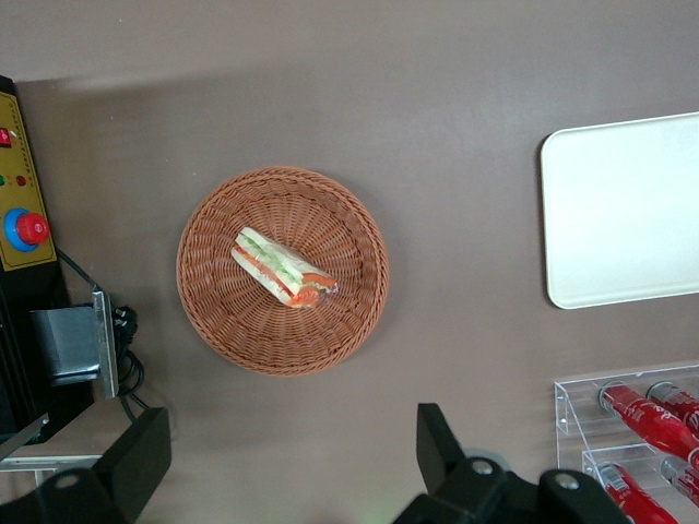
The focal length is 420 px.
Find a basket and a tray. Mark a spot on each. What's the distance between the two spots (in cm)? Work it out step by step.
Basket: at (218, 317), depth ≈ 61.9 cm
Tray: at (623, 218), depth ≈ 62.8 cm
Offset in the image plane ≈ 61.6 cm
Depth offset = 62.8 - 61.9 = 0.9 cm
Distance = sqrt(offset in the image plane^2 + depth offset^2) = sqrt(61.6^2 + 0.9^2) = 61.6 cm
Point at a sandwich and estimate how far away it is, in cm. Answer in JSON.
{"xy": [283, 268], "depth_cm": 52.8}
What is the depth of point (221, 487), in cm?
70.0
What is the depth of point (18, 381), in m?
0.52
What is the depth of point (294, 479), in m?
0.70
